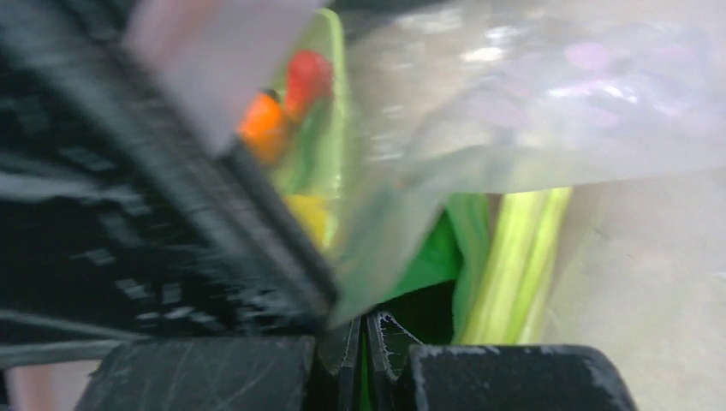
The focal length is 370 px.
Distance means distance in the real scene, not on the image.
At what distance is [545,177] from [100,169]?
0.940 feet

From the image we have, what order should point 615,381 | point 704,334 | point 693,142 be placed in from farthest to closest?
point 693,142 > point 704,334 > point 615,381

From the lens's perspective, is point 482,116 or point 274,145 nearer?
point 482,116

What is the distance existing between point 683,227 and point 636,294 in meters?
0.055

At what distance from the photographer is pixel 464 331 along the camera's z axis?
0.596 ft

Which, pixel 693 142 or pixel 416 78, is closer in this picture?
pixel 693 142

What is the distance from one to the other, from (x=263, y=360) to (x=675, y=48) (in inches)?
14.85

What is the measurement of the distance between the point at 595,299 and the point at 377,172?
0.633ft

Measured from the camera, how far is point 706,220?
231mm

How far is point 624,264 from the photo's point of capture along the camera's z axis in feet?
0.778

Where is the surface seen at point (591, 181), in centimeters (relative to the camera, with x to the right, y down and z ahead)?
(15.9, -2.0, 26.5)

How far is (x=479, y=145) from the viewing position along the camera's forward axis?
0.309m

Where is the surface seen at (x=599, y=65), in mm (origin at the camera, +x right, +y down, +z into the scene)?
(188, -118, 299)

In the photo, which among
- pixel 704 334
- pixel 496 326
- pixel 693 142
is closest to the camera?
pixel 496 326

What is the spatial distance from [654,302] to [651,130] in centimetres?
12.5

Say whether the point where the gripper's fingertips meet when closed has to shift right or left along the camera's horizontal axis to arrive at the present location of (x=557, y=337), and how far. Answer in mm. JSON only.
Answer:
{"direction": "right", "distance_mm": 121}

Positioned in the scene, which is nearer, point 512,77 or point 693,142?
point 693,142

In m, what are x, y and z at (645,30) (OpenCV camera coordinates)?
(0.228, -0.148, 0.302)

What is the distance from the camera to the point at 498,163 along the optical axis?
29.5cm

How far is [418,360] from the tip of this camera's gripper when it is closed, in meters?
0.109

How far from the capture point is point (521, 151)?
0.292 m

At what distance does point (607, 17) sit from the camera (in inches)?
12.98

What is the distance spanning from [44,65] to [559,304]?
0.879ft

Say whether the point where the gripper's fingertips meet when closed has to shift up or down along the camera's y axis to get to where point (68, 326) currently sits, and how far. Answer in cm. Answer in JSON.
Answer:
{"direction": "up", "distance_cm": 2.1}

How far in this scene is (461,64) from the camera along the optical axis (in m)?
0.358

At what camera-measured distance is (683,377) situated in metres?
0.202

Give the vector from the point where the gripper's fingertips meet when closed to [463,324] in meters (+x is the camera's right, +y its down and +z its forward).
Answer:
(0.049, 0.020, 0.038)
